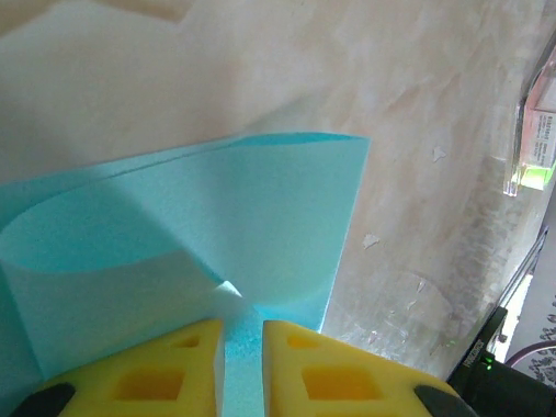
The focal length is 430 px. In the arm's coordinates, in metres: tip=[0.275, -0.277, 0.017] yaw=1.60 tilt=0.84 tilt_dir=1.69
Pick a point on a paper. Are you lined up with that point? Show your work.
Paper: at (225, 214)
Going straight down, the gripper lands at: (229, 332)
Error right in the image ≈ -0.001 m
Error up in the image ≈ 0.030 m
Image right, in the arm's axes = (cos(yaw), sin(yaw)) = (cos(1.60), sin(1.60)) = (-0.029, 1.000)
Image up, in the arm's axes = (-sin(yaw), cos(yaw)) = (-1.000, -0.029)
Move = error right × image right + error up × image up = -0.001 × (-0.029, 1.000) + 0.030 × (-1.000, -0.029) = (-0.030, -0.002) m
Goal = tip + move = (0.275, -0.277) + (-0.030, -0.002) = (0.245, -0.279) m
Length of the move = √((-0.030)² + (-0.002)²) = 0.030 m
Lined up (within 0.02 m)? 0.030 ≥ 0.02, so no
